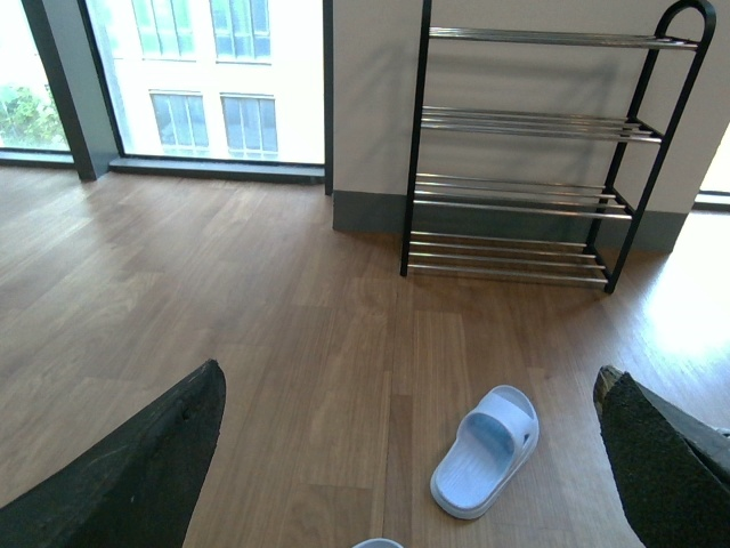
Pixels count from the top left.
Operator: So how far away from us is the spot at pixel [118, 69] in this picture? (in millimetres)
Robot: I'd say 1616 millimetres.
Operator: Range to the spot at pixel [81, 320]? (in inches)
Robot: It's roughly 37 inches from the lens.
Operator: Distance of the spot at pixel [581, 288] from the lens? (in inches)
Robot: Looks like 41 inches.
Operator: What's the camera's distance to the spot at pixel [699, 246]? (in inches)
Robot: Close to 47 inches.
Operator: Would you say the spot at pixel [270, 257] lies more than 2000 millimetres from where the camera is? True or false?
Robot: False.
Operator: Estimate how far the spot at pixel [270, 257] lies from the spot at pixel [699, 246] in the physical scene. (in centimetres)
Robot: Around 113 centimetres.
